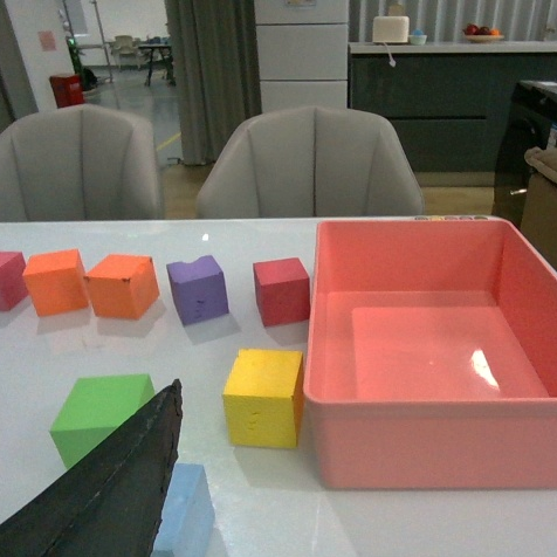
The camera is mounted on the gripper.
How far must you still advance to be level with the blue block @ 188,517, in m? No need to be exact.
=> Still 0.11 meters.
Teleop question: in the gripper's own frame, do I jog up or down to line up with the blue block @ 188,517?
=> Go down.
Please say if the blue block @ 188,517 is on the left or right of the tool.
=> It's left for the blue block @ 188,517.
